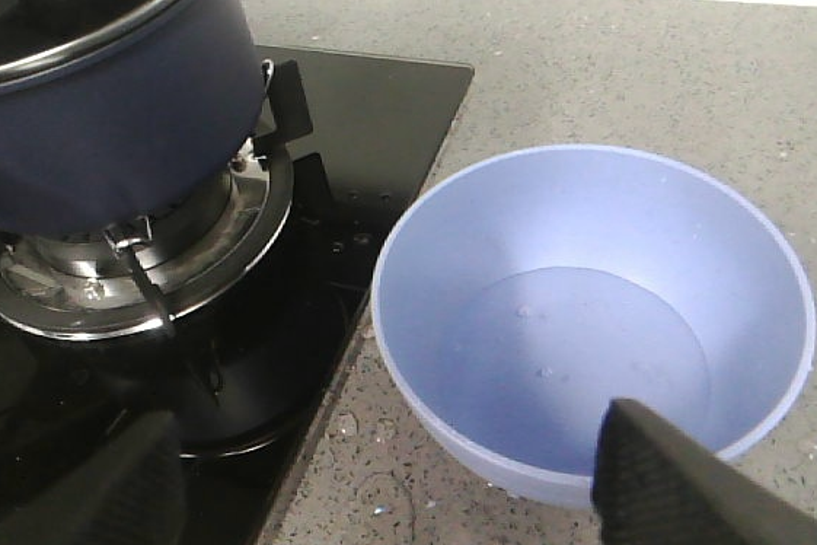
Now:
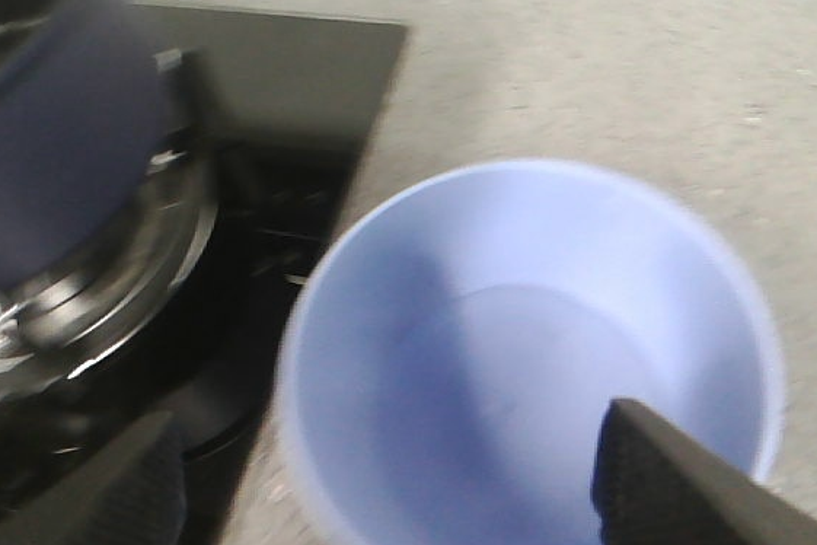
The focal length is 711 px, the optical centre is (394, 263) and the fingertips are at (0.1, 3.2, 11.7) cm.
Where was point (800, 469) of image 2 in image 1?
out of view
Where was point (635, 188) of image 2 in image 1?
[689, 170]
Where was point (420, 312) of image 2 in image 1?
[480, 284]
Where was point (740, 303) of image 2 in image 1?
[791, 271]
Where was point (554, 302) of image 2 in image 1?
[603, 280]
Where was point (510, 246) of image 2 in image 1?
[564, 229]
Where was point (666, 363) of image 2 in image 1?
[705, 336]
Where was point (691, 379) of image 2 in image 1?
[727, 351]
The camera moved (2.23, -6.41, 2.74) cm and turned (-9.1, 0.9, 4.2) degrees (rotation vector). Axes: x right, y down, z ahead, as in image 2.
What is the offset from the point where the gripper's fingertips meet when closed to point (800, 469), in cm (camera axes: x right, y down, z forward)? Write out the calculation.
In image 1: out of view, so can't triangulate
Depth: about 25.9 cm
Right of the camera: about 14.6 cm
Down from the camera: about 7.4 cm
Offset = (right, down, depth) - fingertips = (14.6, 7.4, 25.9) - (0.1, 3.2, 11.7) = (14.5, 4.2, 14.2) cm
Is that point where the fingertips would close? no
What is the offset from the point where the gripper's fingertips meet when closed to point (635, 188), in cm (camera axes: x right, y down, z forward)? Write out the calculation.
In image 1: (689, 170)
Lens distortion: small
Without the rotation = (689, 170) rotated by (9.1, -0.9, -4.2) degrees = (675, 31)
Disparity in y = 31 - 188 = -157 px
Pixels from centre = 31 - 263 = -232 px
Depth = (focal length * move down - pixels from centre * move ahead) / disparity = (711 * (-6.41) - (-232) * 2.74) / (-157) = (-4557.51 - (-635.68)) / (-157) = -3921.83 / (-157) = 25.0 cm
Right of the camera = (x - centre x) * depth / focal length = (635 - 394) * 25.0 / 711 = 8.5 cm
Down from the camera = (y - centre y) * depth / focal length = (188 - 263) * 25.0 / 711 = -2.6 cm
Offset = (right, down, depth) - fingertips = (8.5, -2.6, 25.0) - (0.1, 3.2, 11.7) = (8.4, -5.8, 13.3) cm
Is that point where the fingertips would close? no
